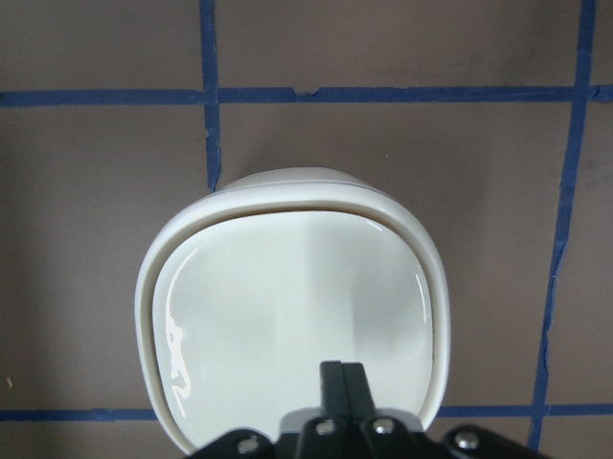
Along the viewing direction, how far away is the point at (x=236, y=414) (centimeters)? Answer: 18.6
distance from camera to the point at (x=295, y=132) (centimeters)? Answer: 29.2
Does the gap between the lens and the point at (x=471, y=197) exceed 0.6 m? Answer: No
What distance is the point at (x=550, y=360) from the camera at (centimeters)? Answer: 33.2
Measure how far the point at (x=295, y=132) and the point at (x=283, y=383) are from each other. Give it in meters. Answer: 0.168
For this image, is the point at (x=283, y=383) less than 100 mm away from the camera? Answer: No
